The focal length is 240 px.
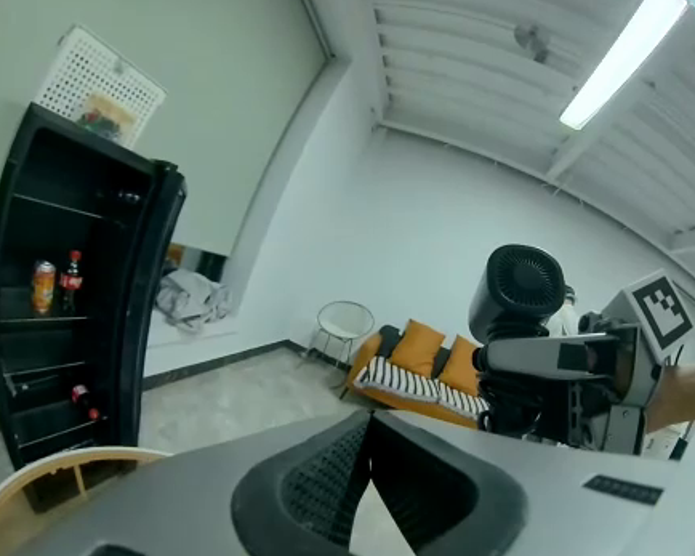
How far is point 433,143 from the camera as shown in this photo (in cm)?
242.8

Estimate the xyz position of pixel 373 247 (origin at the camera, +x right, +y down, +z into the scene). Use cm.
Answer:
(27.1, -31.8, 247.8)

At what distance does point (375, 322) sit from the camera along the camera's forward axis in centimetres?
243.5

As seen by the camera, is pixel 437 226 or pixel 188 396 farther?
pixel 437 226

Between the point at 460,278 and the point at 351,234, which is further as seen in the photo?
the point at 351,234

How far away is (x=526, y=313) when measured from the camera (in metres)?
0.161

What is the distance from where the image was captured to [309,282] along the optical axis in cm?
258.6

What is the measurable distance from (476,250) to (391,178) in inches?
46.58

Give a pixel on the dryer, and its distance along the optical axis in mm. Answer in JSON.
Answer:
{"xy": [521, 292], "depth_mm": 168}

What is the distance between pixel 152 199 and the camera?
0.529m

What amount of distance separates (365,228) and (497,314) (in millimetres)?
2395

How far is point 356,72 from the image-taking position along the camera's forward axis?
1735 mm

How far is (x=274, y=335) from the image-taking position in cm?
226.4

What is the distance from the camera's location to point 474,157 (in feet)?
7.559

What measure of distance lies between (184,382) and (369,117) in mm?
2850

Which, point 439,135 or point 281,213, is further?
point 439,135

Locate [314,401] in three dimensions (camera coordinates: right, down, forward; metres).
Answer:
(-0.262, 0.931, 1.700)

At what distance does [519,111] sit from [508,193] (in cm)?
84.8
